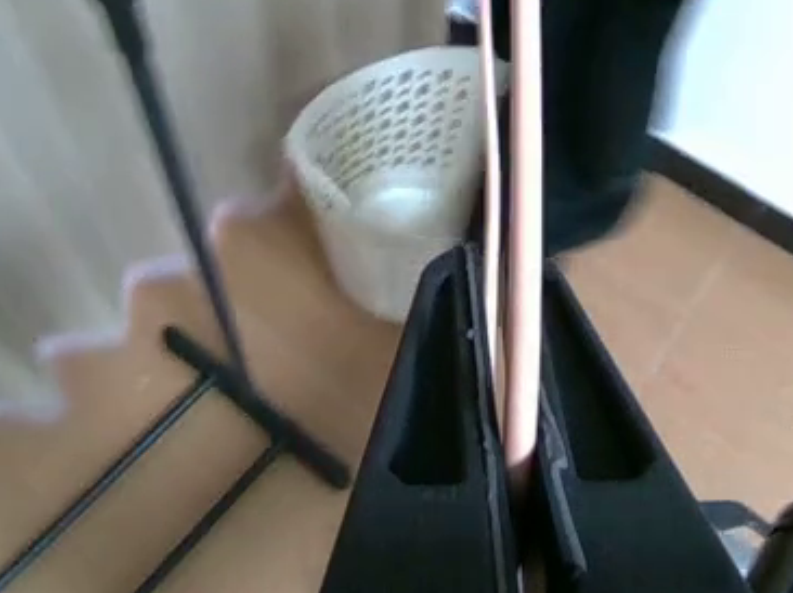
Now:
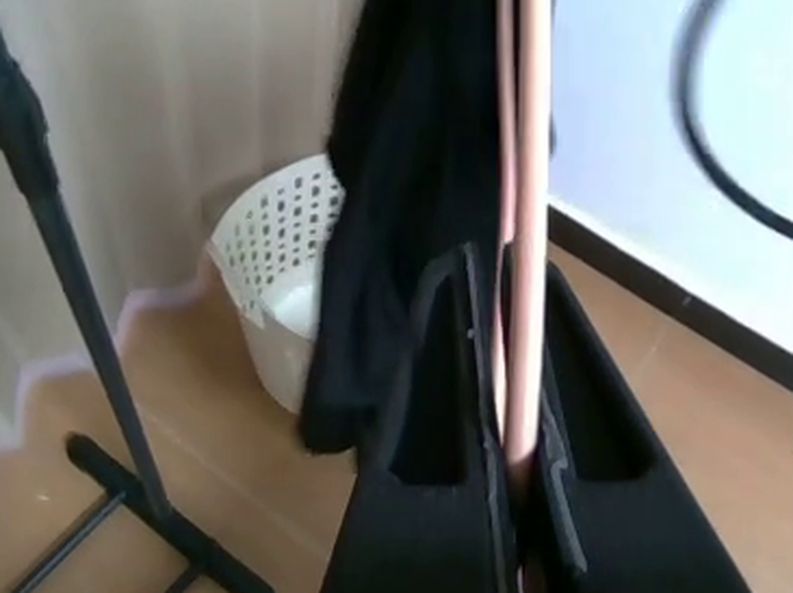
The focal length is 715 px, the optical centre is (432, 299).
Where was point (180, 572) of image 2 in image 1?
[266, 447]
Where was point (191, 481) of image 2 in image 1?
[275, 366]
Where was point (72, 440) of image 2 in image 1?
[169, 331]
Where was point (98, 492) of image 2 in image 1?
[193, 375]
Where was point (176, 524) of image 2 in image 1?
[262, 404]
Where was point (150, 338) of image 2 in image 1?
[236, 240]
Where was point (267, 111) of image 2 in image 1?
[342, 11]
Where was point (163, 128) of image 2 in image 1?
[244, 26]
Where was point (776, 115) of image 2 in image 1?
out of view
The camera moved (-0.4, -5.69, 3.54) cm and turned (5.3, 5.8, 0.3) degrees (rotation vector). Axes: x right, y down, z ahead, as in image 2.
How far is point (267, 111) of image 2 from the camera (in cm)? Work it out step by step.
In image 1: (342, 11)
Lens distortion: small
With the camera's turn undone = (342, 11) rotated by (-5.3, -5.8, -0.3) degrees = (270, 82)
Shift in y = 82 - 111 = -29 px
Pixels from centre = 82 - 299 = -217 px
Depth = (focal length * move down - pixels from centre * move ahead) / shift = (715 * (-5.69) - (-217) * 3.54) / (-29) = (-4068.35 - (-768.18)) / (-29) = -3300.17 / (-29) = 113.8 cm
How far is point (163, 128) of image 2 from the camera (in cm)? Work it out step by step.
In image 1: (244, 26)
Lens distortion: small
With the camera's turn undone = (244, 26) rotated by (-5.3, -5.8, -0.3) degrees = (170, 93)
Shift in y = 93 - 128 = -35 px
Pixels from centre = 93 - 299 = -206 px
Depth = (focal length * move down - pixels from centre * move ahead) / shift = (715 * (-5.69) - (-206) * 3.54) / (-35) = (-4068.35 - (-729.24)) / (-35) = -3339.11 / (-35) = 95.4 cm
